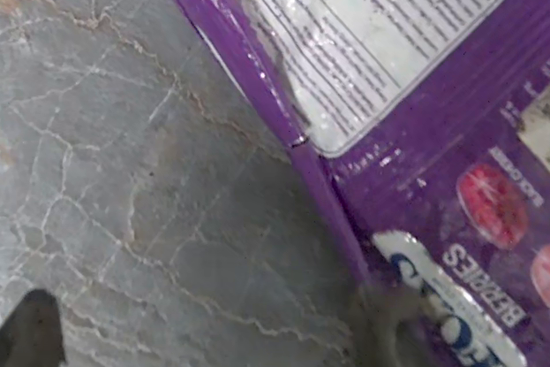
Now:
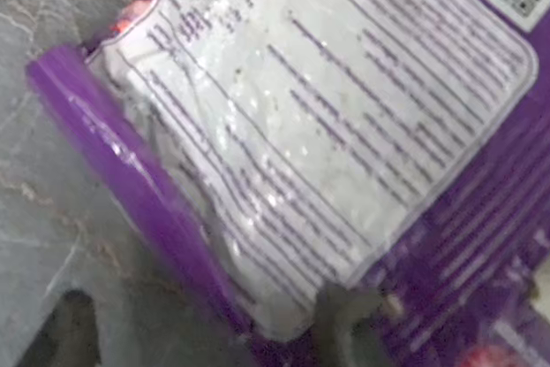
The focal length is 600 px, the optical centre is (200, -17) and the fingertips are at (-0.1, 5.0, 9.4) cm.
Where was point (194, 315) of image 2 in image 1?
[258, 151]
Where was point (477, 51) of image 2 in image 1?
out of view
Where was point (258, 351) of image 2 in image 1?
[309, 160]
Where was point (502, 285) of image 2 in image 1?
[497, 120]
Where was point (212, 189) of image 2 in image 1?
[281, 41]
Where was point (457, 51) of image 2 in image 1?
out of view
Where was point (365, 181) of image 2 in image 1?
[397, 37]
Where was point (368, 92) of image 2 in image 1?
out of view
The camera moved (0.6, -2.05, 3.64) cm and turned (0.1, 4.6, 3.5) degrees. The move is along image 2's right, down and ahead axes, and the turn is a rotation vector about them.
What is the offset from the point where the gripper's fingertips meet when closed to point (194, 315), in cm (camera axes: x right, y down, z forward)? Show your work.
Same point in image 1: (258, 151)
Lens distortion: small
Without the rotation = (258, 151) rotated by (-0.1, -4.6, -3.5) degrees = (220, 149)
Shift in y = 149 - 315 = -166 px
Pixels from centre = 149 - (-17) = 166 px
Depth = (focal length * move down - pixels from centre * move ahead) / shift = (600 * (-2.05) - 166 * 3.64) / (-166) = (-1230 - 604.24) / (-166) = -1834.24 / (-166) = 11.0 cm
Right of the camera ~ -0.1 cm
Down from the camera ~ 5.7 cm
From the fingertips = (right, down, depth) - fingertips = (-0.1, 5.7, 11.0) - (-0.1, 5.0, 9.4) = (0.0, 0.7, 1.6) cm
Between the fingers? maybe
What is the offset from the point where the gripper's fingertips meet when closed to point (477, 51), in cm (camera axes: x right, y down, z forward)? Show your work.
Same point in image 1: out of view, so can't triangulate
Depth by eye ~ 9.8 cm
Right of the camera = (x - centre x) * depth / focal length = (477 - 200) * 9.8 / 600 = 4.5 cm
Down from the camera = (y - centre y) * depth / focal length = (51 - (-17)) * 9.8 / 600 = 1.1 cm
From the fingertips = (right, down, depth) - fingertips = (4.5, 1.1, 9.8) - (-0.1, 5.0, 9.4) = (4.6, -3.9, 0.4) cm
Between the fingers? no
